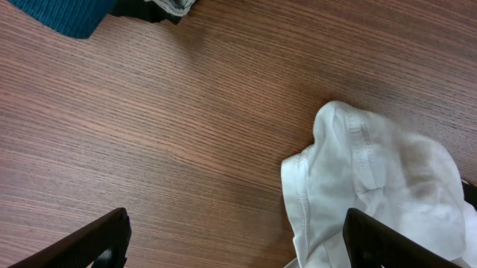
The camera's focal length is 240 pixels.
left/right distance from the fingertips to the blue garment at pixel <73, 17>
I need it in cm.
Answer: left: 5.5 centimeters
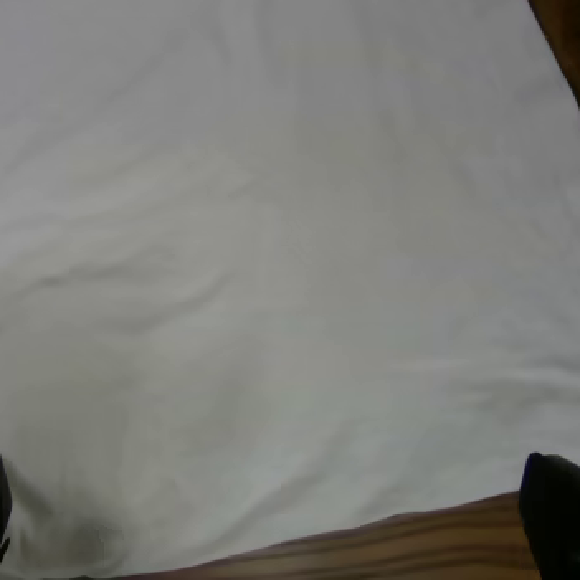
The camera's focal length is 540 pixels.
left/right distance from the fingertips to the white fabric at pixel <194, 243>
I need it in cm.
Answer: left: 5.2 centimeters
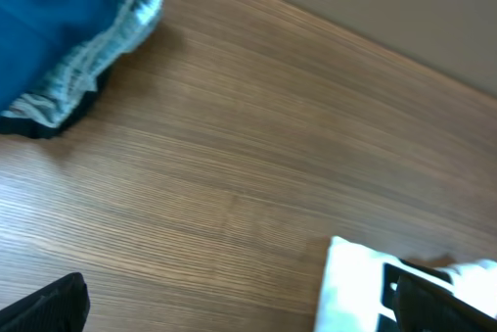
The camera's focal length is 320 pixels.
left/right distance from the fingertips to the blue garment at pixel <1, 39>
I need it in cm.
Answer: left: 16.4 centimeters
